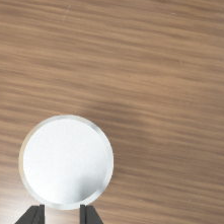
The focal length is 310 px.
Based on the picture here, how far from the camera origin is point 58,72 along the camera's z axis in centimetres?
35.0

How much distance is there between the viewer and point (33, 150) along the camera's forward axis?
0.207 m

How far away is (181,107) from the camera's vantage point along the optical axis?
353mm

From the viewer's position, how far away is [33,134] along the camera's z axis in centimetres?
21.0
